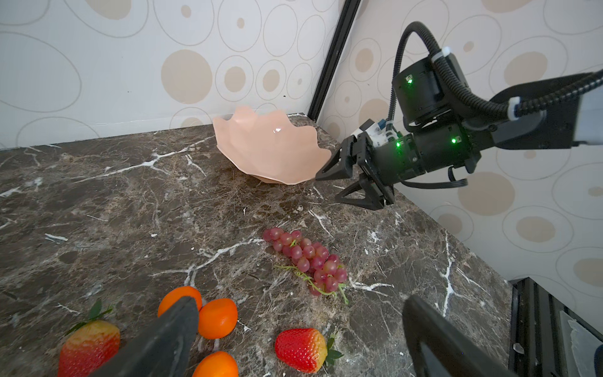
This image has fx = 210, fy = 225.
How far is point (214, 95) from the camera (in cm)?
51.6
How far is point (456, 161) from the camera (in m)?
0.252
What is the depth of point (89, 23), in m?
0.318
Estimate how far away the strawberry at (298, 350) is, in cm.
24.1
